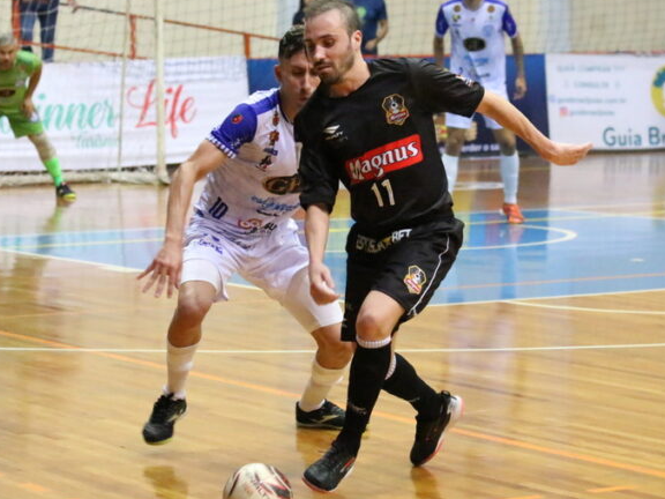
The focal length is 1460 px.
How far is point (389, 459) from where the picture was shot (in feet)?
17.3

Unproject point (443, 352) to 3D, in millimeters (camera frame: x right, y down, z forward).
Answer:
(554, 514, 7256)

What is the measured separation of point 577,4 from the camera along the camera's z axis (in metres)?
26.9

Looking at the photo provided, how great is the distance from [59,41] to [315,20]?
17.8 metres

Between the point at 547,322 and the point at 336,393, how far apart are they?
201 cm

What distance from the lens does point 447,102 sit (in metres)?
5.07

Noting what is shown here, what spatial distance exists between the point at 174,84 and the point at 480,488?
14.9m

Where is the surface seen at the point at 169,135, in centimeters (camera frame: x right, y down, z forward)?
(-214, -149, 1915)

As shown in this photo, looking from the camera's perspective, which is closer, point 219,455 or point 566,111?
point 219,455

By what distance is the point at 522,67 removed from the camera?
14023 millimetres

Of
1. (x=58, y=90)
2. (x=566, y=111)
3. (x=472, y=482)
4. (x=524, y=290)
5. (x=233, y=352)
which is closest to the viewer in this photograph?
(x=472, y=482)

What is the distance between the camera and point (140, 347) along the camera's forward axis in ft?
24.5

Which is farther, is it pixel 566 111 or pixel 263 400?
pixel 566 111

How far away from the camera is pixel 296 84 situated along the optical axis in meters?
5.39

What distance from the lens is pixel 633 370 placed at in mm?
6721

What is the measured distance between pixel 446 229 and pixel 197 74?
1468cm

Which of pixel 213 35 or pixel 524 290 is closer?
pixel 524 290

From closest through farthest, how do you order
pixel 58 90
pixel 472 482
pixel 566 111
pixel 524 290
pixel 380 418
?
1. pixel 472 482
2. pixel 380 418
3. pixel 524 290
4. pixel 58 90
5. pixel 566 111

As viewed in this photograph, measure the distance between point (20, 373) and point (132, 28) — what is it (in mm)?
14200

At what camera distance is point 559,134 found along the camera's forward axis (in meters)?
22.2

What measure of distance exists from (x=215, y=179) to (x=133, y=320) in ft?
8.85

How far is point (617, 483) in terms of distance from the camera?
4.77 m

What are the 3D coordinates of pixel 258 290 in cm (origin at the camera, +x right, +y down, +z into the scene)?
(-49, 27, 955)
